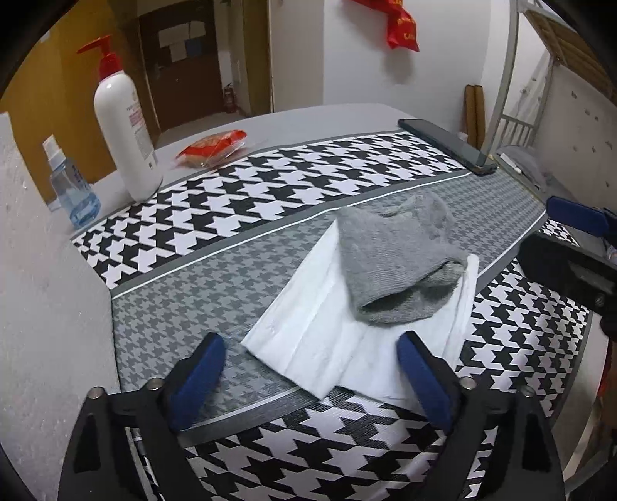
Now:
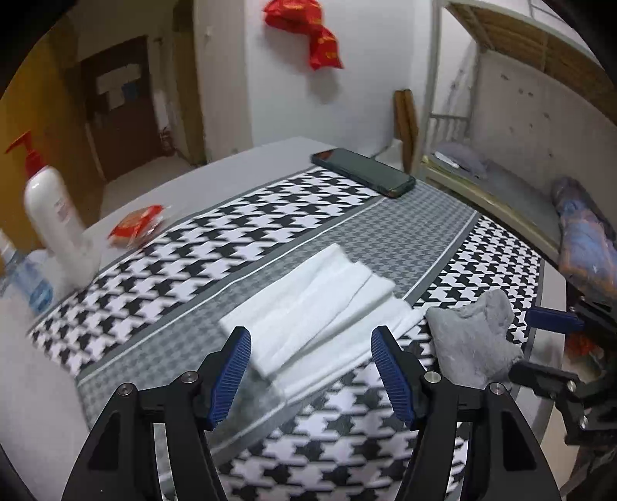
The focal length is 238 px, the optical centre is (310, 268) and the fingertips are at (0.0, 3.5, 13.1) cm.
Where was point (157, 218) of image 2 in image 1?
[239, 142]
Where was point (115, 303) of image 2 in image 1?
[178, 217]
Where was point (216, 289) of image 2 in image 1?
[307, 214]
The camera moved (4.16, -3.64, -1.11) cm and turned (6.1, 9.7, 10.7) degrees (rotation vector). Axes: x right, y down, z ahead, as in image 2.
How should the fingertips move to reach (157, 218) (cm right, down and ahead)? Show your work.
Match in image 1: (239, 142)
Lens distortion: too large to triangulate
Depth ~ 23.9 cm
Right of the camera ~ -18.4 cm
Down from the camera ~ -6.0 cm
From the fingertips = (right, down, depth) - fingertips = (-18.4, -6.0, 23.9) - (0.0, 3.5, 13.1) = (-18.4, -9.5, 10.8) cm
Would closing now pinch that exact spot? no
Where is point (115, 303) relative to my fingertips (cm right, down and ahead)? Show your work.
Match in image 1: (178, 217)
Lens distortion: too large to triangulate
Depth ~ 17.3 cm
Right of the camera ~ -19.0 cm
Down from the camera ~ 3.5 cm
From the fingertips = (right, down, depth) - fingertips = (-19.0, 3.5, 17.3) - (0.0, 3.5, 13.1) = (-19.0, 0.0, 4.2) cm
Would closing now pinch that exact spot? no
